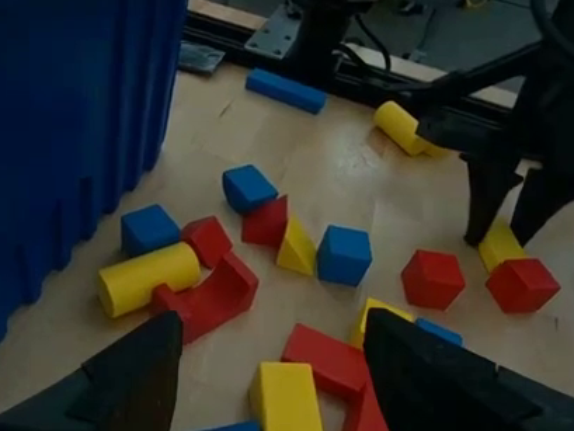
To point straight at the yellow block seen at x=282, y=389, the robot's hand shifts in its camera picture down.
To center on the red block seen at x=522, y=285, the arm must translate right.
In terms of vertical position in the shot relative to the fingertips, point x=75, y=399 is further down.
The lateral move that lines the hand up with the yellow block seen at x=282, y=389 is 1.5 centimeters right.
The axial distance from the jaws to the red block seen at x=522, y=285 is 20.5 centimeters.
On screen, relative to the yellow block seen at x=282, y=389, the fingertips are higher.
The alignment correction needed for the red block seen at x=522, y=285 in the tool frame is 19.9 centimeters right and 8.0 centimeters down.
